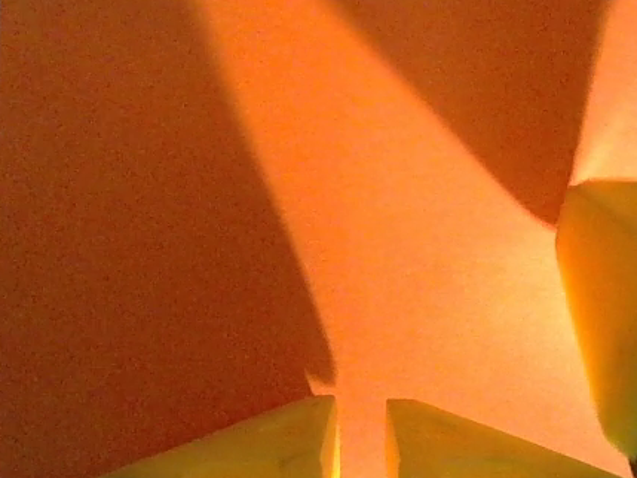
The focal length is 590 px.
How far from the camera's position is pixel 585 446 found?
109 millimetres

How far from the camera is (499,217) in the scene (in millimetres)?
96

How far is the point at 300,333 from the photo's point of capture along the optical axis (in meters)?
0.094

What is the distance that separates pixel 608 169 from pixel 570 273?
2.0 cm

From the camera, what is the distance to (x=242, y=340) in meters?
0.092

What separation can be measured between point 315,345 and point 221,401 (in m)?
0.017

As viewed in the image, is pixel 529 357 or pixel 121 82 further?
pixel 529 357

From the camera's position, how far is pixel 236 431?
0.080 metres

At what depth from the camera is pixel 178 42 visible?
7.9 cm

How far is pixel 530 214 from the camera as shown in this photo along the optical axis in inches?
3.80

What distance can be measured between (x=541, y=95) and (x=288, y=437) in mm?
66

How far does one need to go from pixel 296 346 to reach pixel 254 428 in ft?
0.055

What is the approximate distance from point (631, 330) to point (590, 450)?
0.048 meters

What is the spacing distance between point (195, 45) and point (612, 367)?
0.234ft

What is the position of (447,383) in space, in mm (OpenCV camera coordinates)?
(23, 25, 103)

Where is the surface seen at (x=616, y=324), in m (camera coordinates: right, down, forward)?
(0.039, 0.011, 0.076)

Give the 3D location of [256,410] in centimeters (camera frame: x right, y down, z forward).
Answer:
(-1.0, 2.7, 9.5)

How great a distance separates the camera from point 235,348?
0.092m

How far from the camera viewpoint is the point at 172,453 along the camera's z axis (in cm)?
7.5
